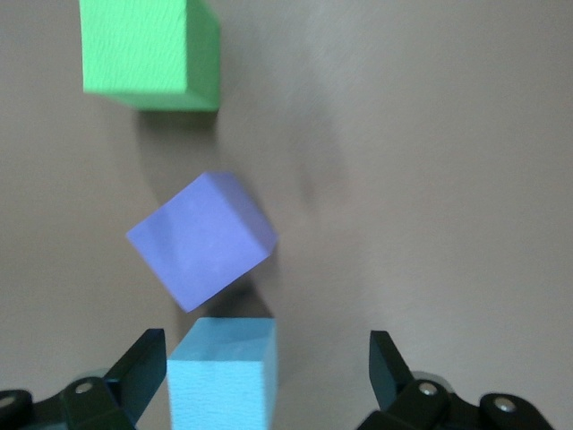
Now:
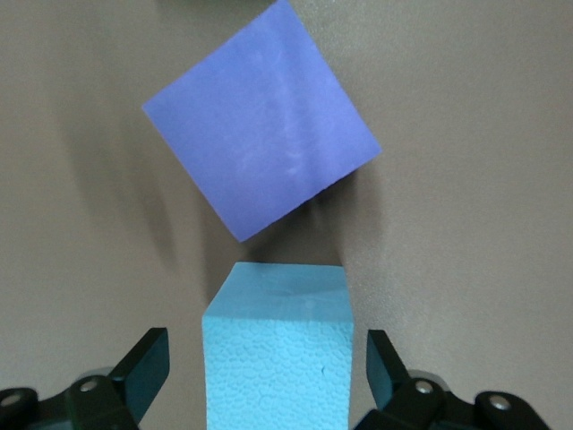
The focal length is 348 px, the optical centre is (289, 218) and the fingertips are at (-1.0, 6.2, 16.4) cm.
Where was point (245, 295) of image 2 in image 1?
[198, 343]
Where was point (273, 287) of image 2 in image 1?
[218, 336]
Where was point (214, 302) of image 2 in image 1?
[176, 349]
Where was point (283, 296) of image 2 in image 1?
[223, 344]
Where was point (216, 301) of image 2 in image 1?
[177, 349]
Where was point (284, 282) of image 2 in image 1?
[227, 333]
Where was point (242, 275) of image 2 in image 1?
[200, 328]
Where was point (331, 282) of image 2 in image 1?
[259, 331]
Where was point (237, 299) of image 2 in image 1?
[192, 347]
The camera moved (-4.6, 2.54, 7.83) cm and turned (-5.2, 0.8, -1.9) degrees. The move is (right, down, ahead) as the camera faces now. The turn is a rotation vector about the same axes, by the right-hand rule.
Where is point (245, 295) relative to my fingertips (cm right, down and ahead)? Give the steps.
Same point in image 1: (198, 343)
Lens distortion: small
With the camera's turn undone = (198, 343) rotated by (5.2, -0.8, 1.9) degrees = (192, 306)
Disparity in x = 192 − 245 = -53 px
Pixels from centre = 192 − 289 = -97 px
Depth = (focal length × move right − pixels from centre × move ahead) / disparity = (348 × (-4.6) − (-97) × 7.83) / (-53) = (-1600.8 − (-759.51)) / (-53) = -841.29 / (-53) = 15.9 cm
Right of the camera = (x − centre x) × depth / focal length = (245 − 289) × 15.9 / 348 = -2.0 cm
Down from the camera = (y − centre y) × depth / focal length = (295 − 218) × 15.9 / 348 = 3.5 cm
Offset = (right, down, depth) − fingertips = (-2.0, 3.5, 15.9) − (-1.0, 6.2, 16.4) = (-1.0, -2.7, -0.5) cm
Between the fingers? no
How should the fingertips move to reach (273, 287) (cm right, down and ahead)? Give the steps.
Same point in image 1: (218, 336)
Lens distortion: small
With the camera's turn undone = (218, 336) rotated by (5.2, -0.8, 1.9) degrees = (212, 300)
Disparity in x = 212 − 273 = -61 px
Pixels from centre = 212 − 289 = -77 px
Depth = (focal length × move right − pixels from centre × move ahead) / disparity = (348 × (-4.6) − (-77) × 7.83) / (-61) = (-1600.8 − (-602.91)) / (-61) = -997.89 / (-61) = 16.4 cm
Right of the camera = (x − centre x) × depth / focal length = (273 − 289) × 16.4 / 348 = -0.8 cm
Down from the camera = (y − centre y) × depth / focal length = (287 − 218) × 16.4 / 348 = 3.3 cm
Offset = (right, down, depth) − fingertips = (-0.8, 3.3, 16.4) − (-1.0, 6.2, 16.4) = (0.2, -2.9, 0.0) cm
Between the fingers? no
